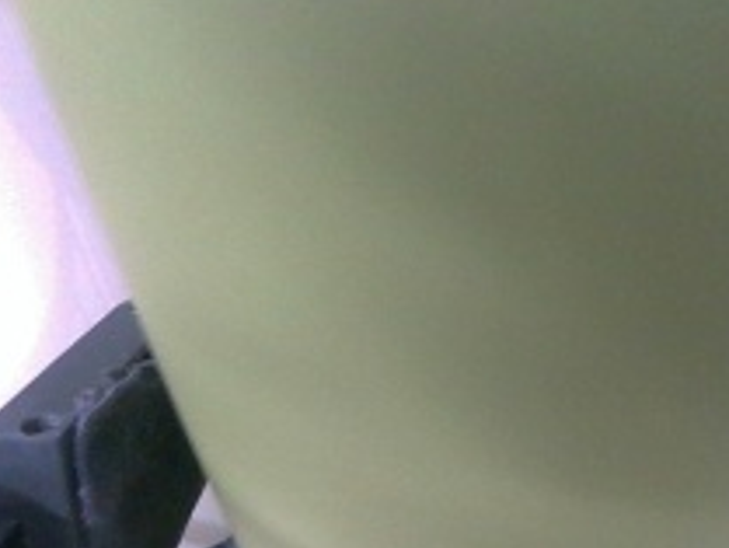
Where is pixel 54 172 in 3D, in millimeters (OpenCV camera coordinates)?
(-43, -14, 111)

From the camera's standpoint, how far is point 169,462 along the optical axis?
0.082 meters

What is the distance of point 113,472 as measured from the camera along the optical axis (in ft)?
0.239

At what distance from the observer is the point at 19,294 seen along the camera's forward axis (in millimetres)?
123

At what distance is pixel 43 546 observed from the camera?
0.069m

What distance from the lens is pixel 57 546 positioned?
0.069 meters

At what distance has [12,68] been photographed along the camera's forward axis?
0.331 ft

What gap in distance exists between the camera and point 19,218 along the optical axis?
0.377 feet

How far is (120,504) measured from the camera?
74 mm
